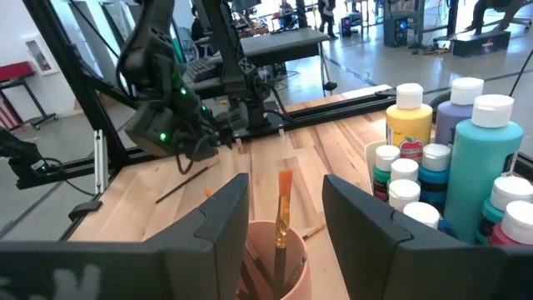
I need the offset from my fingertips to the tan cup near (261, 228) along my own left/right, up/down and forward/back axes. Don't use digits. left one centimetre / down eight centimetres / forward nine centimetres
